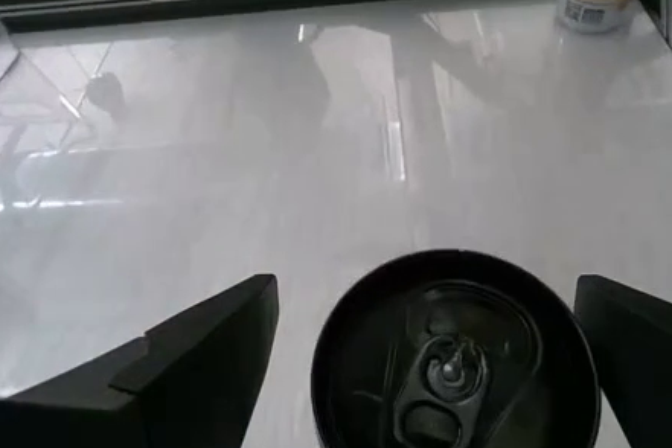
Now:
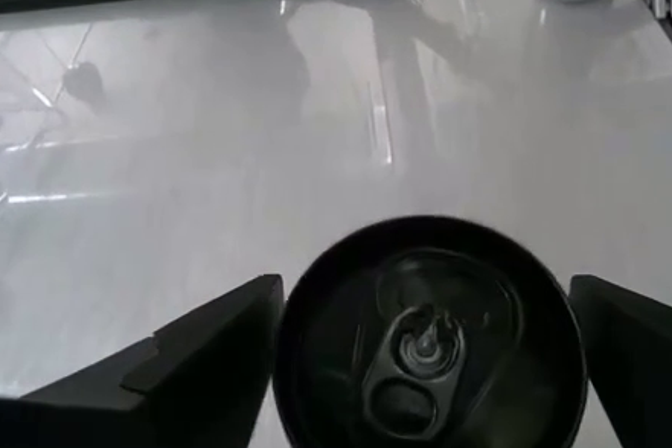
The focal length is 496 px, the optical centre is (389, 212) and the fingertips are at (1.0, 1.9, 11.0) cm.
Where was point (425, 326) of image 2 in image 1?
[452, 353]
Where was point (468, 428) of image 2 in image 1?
out of view
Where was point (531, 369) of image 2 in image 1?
[545, 395]
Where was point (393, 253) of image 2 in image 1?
[421, 285]
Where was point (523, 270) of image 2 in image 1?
[539, 298]
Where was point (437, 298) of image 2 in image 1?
[461, 327]
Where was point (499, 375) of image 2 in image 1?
[519, 399]
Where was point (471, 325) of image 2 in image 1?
[493, 352]
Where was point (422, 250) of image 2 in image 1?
[448, 282]
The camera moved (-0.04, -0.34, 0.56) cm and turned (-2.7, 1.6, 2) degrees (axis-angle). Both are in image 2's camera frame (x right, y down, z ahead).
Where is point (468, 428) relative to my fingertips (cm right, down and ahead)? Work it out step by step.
In image 1: out of view, so can't triangulate
Depth: about 9.0 cm
Right of the camera = (x - centre x) * depth / focal length = (468 - 389) * 9.0 / 496 = 1.4 cm
Down from the camera = (y - centre y) * depth / focal length = (428 - 212) * 9.0 / 496 = 3.9 cm
From the fingertips = (right, down, depth) - fingertips = (1.4, 3.9, 9.0) - (1.0, 1.9, 11.0) = (0.4, 2.0, -2.0) cm
Would closing now pinch that exact spot? maybe
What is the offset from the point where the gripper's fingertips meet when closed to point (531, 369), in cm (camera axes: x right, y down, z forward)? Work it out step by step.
In image 1: (545, 395)
Lens distortion: small
With the camera's turn undone = (545, 395) rotated by (2.7, -1.6, -2) degrees = (533, 362)
Disparity in y = 362 - 369 = -7 px, too small to triangulate
Depth: about 9.3 cm
Right of the camera = (x - centre x) * depth / focal length = (531 - 389) * 9.3 / 496 = 2.7 cm
Down from the camera = (y - centre y) * depth / focal length = (369 - 212) * 9.3 / 496 = 2.9 cm
From the fingertips = (right, down, depth) - fingertips = (2.7, 2.9, 9.3) - (1.0, 1.9, 11.0) = (1.7, 1.0, -1.7) cm
Would closing now pinch that exact spot? yes
